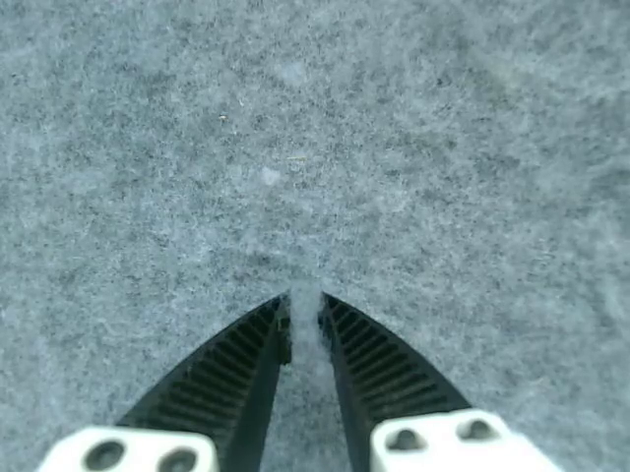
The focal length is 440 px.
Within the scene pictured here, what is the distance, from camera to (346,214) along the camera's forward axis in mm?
134

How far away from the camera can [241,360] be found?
0.330 feet

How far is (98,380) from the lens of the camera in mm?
151

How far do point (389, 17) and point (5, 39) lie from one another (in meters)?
0.140

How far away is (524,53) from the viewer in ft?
0.407

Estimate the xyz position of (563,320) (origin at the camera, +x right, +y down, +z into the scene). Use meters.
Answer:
(0.067, 0.023, 0.120)

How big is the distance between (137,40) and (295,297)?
0.334ft

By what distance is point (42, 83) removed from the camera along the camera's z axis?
0.521ft

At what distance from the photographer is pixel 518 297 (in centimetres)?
12.3

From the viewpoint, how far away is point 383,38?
132 millimetres

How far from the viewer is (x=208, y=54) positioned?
0.475 feet

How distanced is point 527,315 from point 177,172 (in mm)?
114

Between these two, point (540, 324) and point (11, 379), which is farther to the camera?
point (11, 379)

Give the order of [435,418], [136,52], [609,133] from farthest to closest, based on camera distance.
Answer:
1. [136,52]
2. [609,133]
3. [435,418]

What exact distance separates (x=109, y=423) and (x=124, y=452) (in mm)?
94

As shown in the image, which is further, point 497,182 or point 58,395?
point 58,395

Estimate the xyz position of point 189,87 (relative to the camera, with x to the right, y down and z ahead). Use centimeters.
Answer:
(-4.1, -4.9, 14.6)

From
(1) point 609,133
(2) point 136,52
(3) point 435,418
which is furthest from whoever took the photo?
(2) point 136,52

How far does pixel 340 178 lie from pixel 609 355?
87 mm

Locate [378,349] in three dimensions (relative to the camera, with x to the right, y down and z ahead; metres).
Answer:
(0.015, 0.027, 0.107)

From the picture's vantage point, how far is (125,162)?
5.92 inches

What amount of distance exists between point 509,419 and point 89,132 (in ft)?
0.525
